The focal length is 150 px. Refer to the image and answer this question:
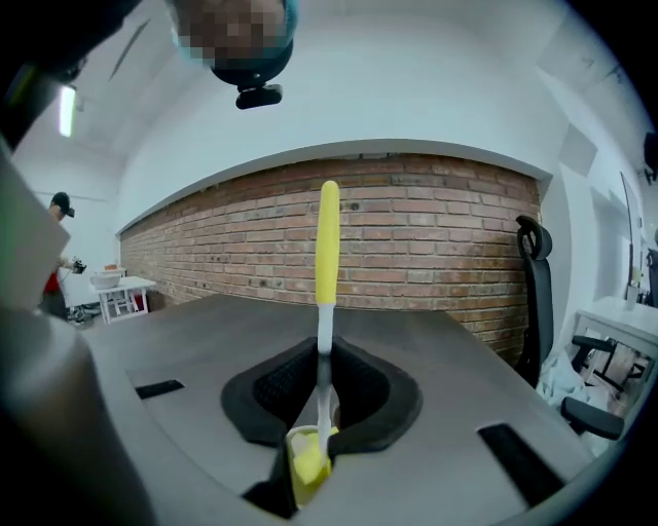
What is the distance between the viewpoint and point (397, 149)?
521mm

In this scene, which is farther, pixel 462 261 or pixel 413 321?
pixel 462 261

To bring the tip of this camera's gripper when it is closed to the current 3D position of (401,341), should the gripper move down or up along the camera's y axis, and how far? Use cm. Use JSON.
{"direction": "down", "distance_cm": 17.8}

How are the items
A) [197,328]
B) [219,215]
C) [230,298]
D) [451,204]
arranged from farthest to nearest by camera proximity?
[219,215] > [230,298] > [451,204] > [197,328]

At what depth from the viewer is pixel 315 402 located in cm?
20.9

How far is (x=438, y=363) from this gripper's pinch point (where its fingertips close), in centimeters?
35.9

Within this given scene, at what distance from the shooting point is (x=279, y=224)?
28.52 inches

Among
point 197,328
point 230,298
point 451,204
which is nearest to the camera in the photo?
point 197,328

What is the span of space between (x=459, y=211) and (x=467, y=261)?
222 mm

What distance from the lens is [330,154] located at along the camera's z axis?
587mm

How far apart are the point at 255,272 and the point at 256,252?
10.8cm

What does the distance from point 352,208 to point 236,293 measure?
0.76 meters

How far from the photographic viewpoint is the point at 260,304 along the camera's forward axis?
69.2 centimetres

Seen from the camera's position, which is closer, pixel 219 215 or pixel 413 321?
pixel 413 321

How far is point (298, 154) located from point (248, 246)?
0.52m

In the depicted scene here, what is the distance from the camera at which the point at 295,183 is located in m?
0.70

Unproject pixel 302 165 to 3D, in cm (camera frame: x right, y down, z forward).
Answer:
(-12.7, -46.0, 68.5)

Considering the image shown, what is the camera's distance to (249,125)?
1.919ft

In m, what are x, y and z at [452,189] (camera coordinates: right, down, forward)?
(0.546, -0.312, 0.542)

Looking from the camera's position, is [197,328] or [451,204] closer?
[197,328]

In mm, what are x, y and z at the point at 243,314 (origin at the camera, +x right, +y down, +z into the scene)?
(-348, 223, 565)

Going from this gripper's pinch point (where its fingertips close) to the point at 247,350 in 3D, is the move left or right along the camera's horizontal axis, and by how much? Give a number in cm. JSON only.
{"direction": "left", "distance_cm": 20.6}

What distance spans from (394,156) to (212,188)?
3.557 ft

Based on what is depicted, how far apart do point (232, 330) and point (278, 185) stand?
2.204 feet

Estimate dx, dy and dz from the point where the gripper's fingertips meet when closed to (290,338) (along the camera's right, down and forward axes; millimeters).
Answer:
(-106, 178, 315)

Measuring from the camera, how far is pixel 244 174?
699 mm

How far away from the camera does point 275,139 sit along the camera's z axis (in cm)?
55.8
